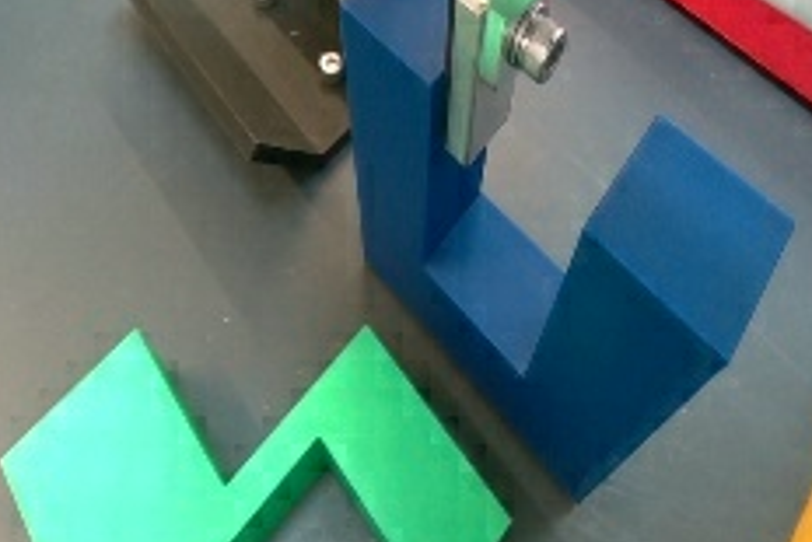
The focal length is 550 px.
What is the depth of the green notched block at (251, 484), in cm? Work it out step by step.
Real size ≈ 13.4 cm
Edges: (12, 484), (481, 484)
Apparent size = 481 - 12 = 469 px
Depth = focal length × real size / apparent size = 550 × 13.4 / 469 = 15.7 cm
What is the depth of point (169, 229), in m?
0.223
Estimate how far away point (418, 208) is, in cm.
16.9
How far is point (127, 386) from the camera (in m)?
0.167
